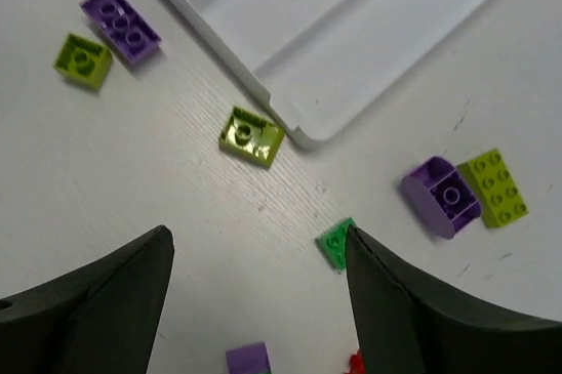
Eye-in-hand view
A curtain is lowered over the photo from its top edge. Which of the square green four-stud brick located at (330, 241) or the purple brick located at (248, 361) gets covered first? the square green four-stud brick
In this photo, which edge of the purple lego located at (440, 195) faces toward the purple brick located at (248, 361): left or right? left
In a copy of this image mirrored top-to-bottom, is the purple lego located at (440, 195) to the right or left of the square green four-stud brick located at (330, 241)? right
